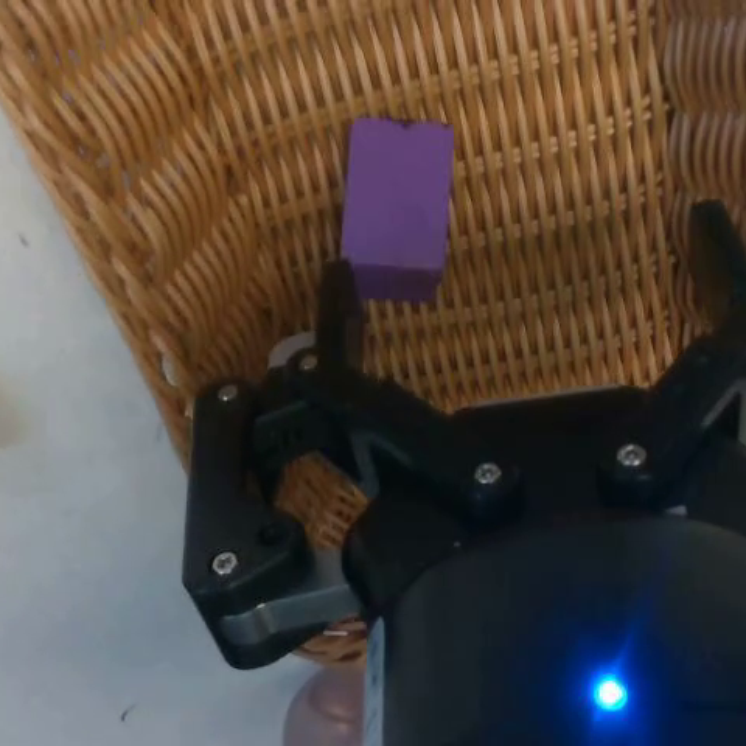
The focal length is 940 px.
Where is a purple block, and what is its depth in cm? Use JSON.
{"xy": [398, 193], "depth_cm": 26.7}
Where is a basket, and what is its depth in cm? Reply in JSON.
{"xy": [181, 125], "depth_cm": 25.6}
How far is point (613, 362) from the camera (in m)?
0.322
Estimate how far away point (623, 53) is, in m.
0.266
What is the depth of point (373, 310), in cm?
30.5
